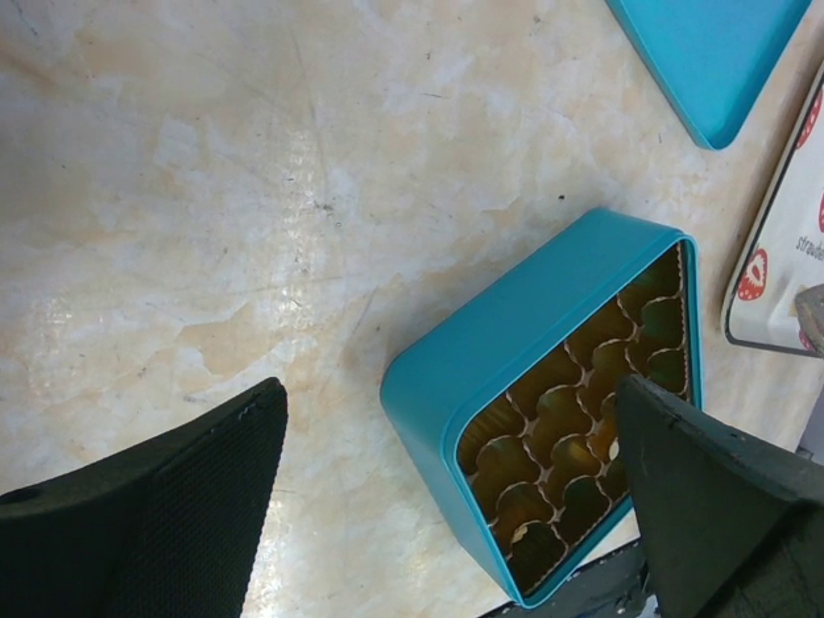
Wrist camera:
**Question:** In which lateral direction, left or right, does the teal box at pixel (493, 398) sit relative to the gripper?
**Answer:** Easy: right.

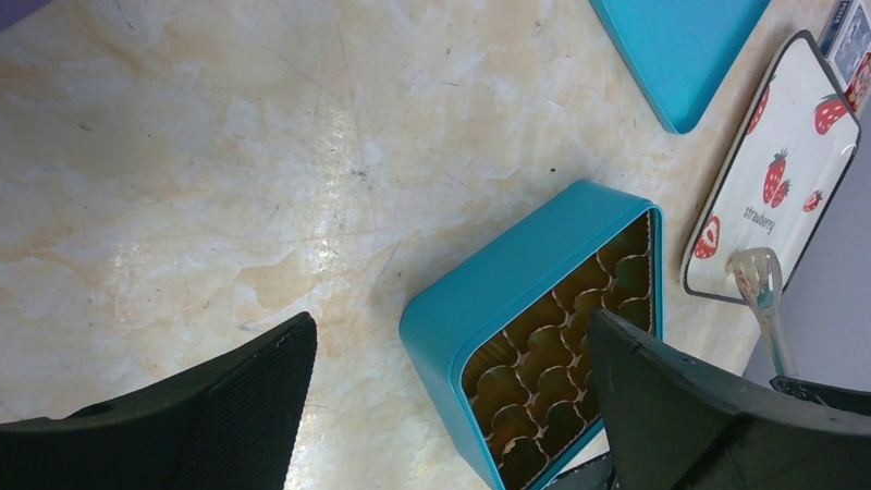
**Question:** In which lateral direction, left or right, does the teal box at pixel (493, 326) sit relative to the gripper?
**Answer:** Easy: right.

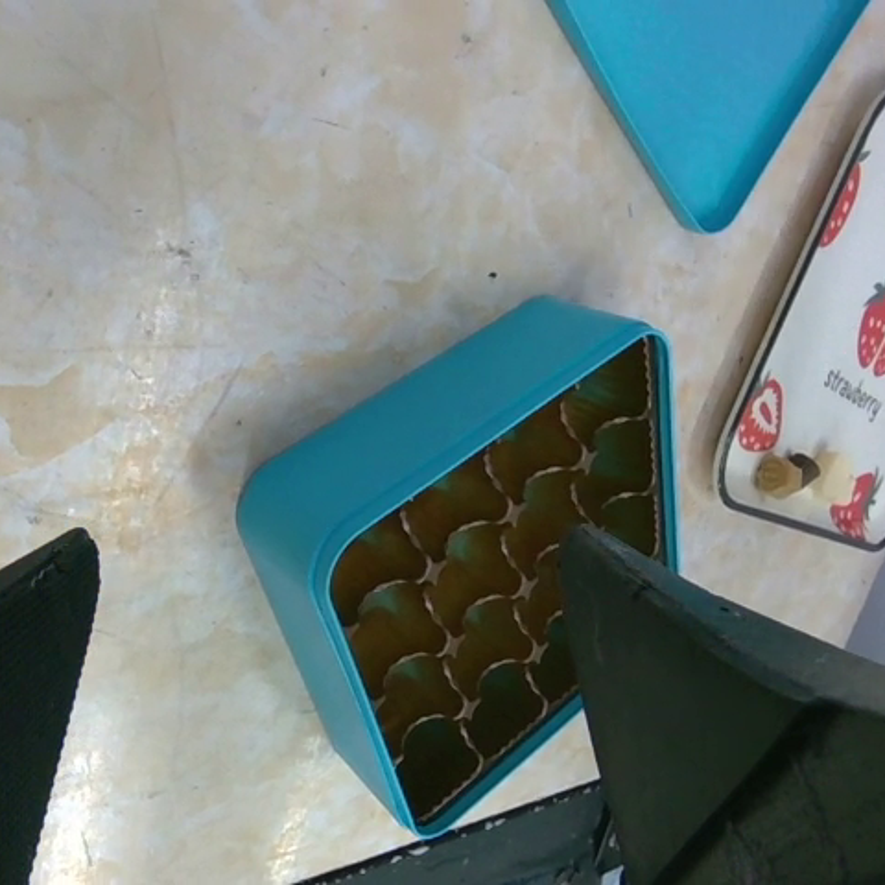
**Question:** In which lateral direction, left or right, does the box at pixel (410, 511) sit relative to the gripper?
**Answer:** Easy: right.

